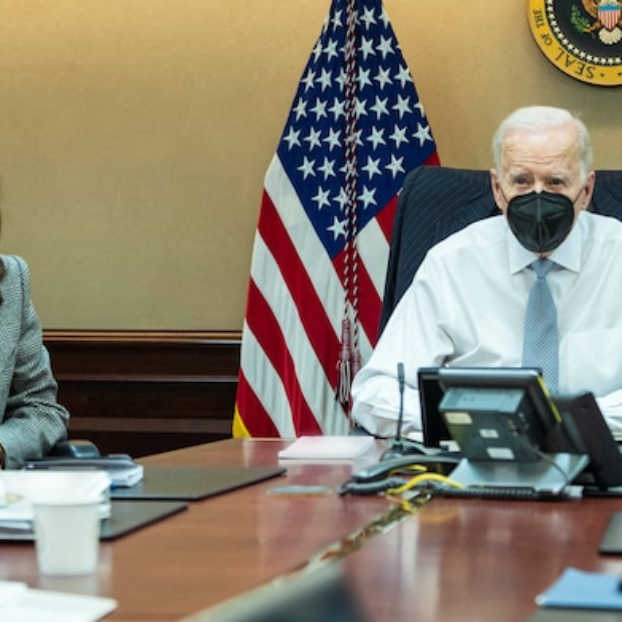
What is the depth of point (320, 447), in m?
2.842
